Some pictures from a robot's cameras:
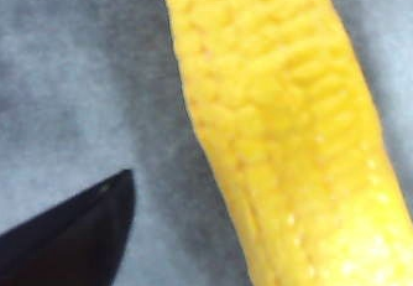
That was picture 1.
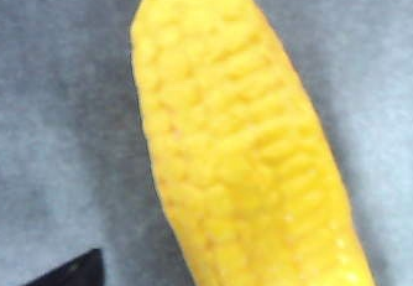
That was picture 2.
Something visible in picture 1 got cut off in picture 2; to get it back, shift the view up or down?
Down

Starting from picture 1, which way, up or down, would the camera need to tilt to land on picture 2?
Up

